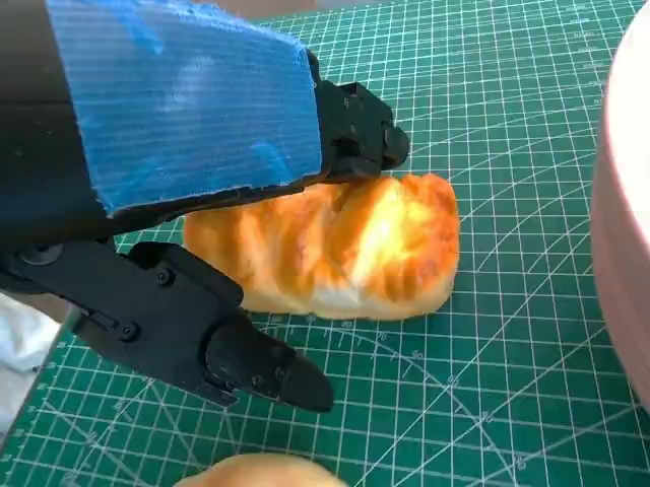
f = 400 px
| camera depth of the surface at (482,388) | 144 mm. |
| lens-to-surface at (495,105) distance | 220 mm. |
| the surface at (18,434) vs the surface at (430,437) nearer camera | The surface at (430,437). |
| the surface at (521,406) / the surface at (18,434) distance | 209 mm. |
